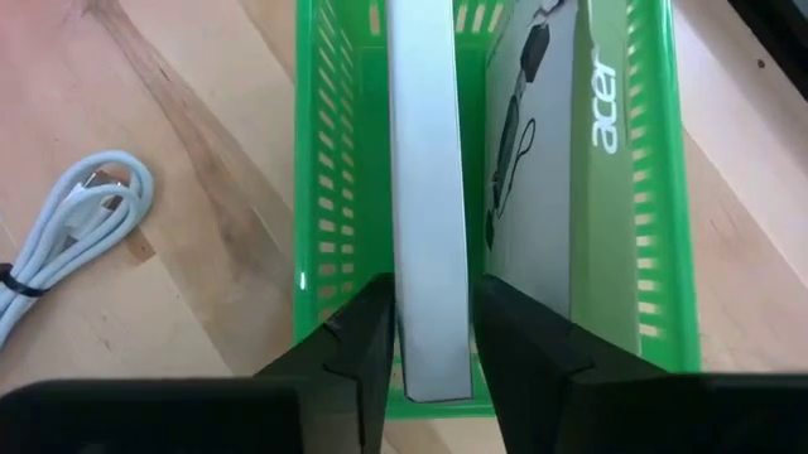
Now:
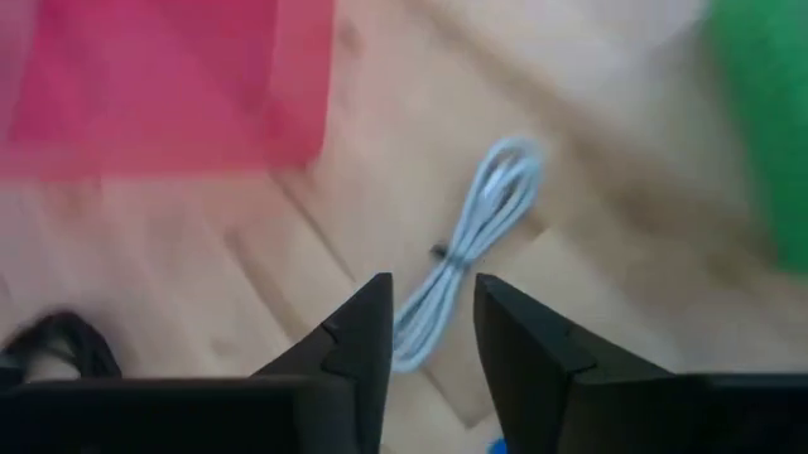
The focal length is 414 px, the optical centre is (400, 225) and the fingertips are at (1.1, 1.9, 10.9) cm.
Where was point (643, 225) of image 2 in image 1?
[251, 264]
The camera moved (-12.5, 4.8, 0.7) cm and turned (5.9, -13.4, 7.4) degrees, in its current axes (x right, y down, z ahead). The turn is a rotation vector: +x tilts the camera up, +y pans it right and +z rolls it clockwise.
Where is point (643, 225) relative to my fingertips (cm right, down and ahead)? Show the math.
Same point in image 1: (251, 264)
Lens distortion: small
Corrected for the turn = (251, 264) rotated by (-5.9, 13.4, -7.4) degrees = (360, 317)
Disparity in x = 360 − 643 = -283 px
Pixels from centre = 360 − 400 = -40 px
Depth = (focal length × move right − pixels from centre × move ahead) / disparity = (414 × (-12.5) − (-40) × 0.7) / (-283) = (-5175 − (-28)) / (-283) = -5147 / (-283) = 18.2 cm
Right of the camera = (x − centre x) × depth / focal length = (643 − 400) × 18.2 / 414 = 10.7 cm
Down from the camera = (y − centre y) × depth / focal length = (225 − 225) × 18.2 / 414 = 0.0 cm
Offset = (right, down, depth) − fingertips = (10.7, 0.0, 18.2) − (1.1, 1.9, 10.9) = (9.6, -1.9, 7.3) cm
Between the fingers? no
